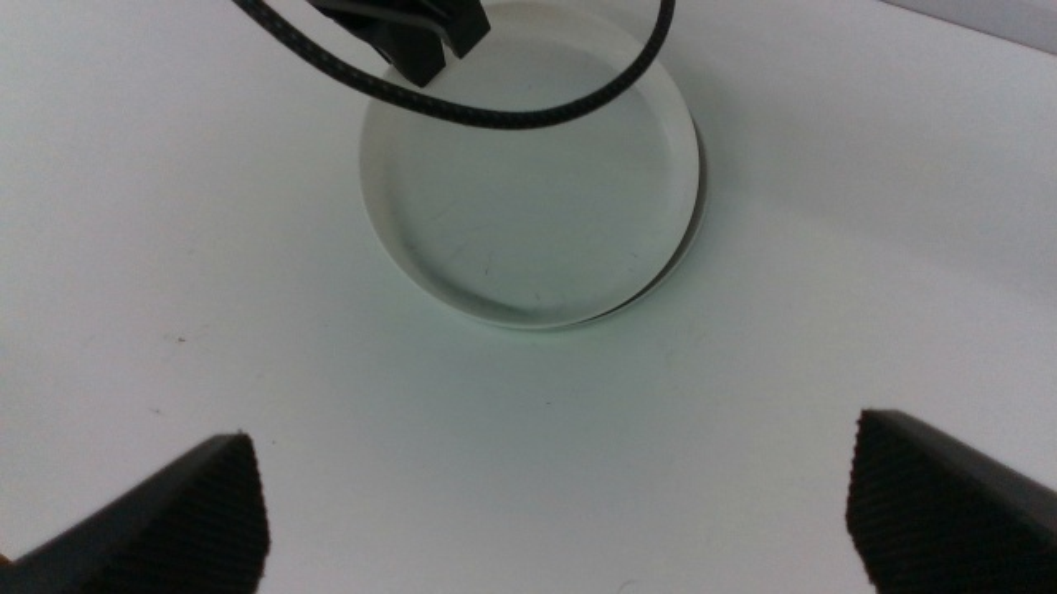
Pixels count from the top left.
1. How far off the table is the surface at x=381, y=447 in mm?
It's 0 millimetres up.
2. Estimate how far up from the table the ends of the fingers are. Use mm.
The tips are 268 millimetres up.
